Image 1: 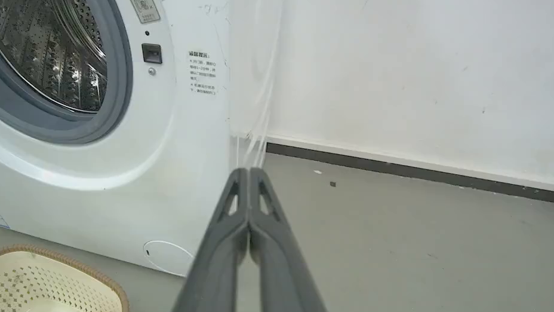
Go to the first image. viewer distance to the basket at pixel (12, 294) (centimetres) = 47.6
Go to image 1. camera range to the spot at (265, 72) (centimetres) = 60.2
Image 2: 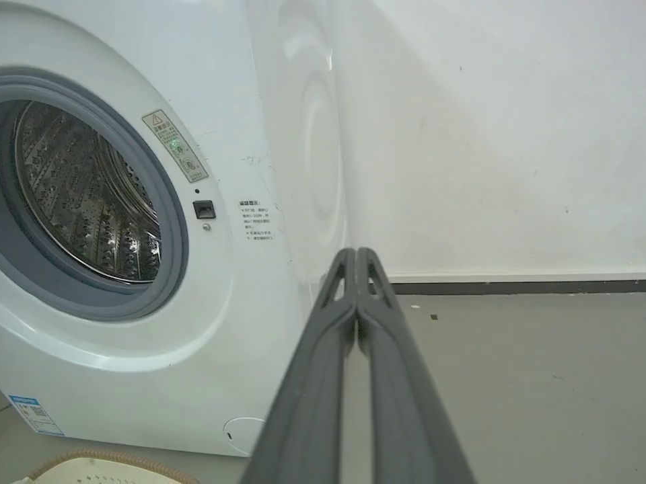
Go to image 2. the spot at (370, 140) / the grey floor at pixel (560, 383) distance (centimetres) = 68.3
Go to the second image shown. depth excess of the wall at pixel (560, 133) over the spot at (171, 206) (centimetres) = 31.5
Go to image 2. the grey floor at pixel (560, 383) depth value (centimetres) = 64.2
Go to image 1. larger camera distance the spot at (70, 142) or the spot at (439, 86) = spot at (439, 86)
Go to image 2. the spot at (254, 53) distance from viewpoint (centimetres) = 29.4
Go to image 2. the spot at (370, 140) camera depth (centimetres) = 80.0
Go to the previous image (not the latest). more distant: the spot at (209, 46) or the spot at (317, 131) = spot at (317, 131)
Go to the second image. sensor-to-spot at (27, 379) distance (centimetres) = 58.9
